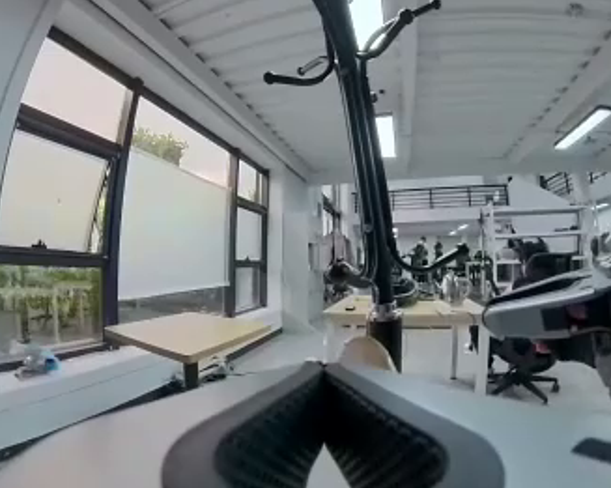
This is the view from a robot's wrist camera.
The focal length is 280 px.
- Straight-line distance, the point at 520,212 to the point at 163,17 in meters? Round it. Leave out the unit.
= 5.1
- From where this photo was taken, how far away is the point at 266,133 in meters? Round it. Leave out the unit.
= 3.7
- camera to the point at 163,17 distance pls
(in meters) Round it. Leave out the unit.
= 1.7
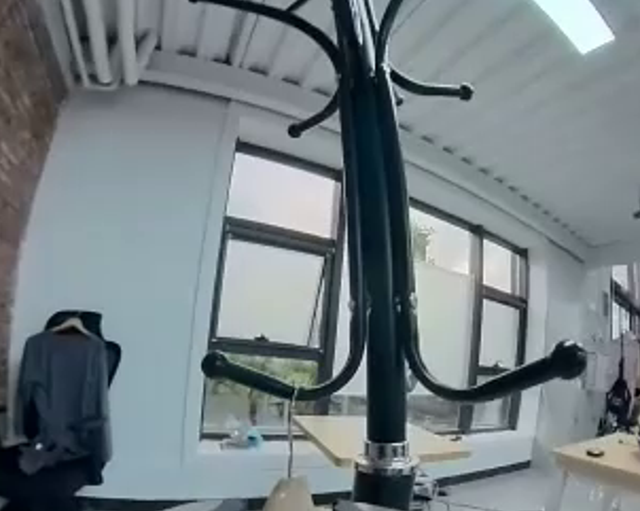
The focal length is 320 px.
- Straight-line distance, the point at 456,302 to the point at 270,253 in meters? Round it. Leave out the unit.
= 2.0
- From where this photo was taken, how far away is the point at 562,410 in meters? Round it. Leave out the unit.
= 2.9
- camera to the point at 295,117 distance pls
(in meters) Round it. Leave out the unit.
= 2.3
